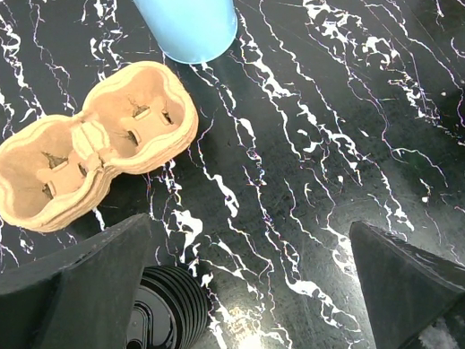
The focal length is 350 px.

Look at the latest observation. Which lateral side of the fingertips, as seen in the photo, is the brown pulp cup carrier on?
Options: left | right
left
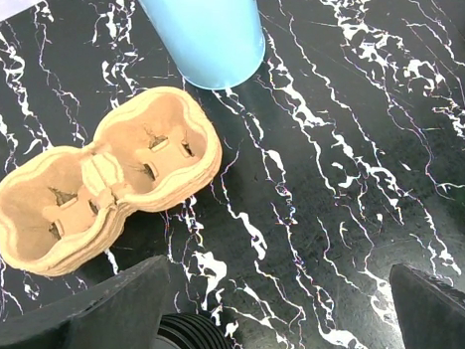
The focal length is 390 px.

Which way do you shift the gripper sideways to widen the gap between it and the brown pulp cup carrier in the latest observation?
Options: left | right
right
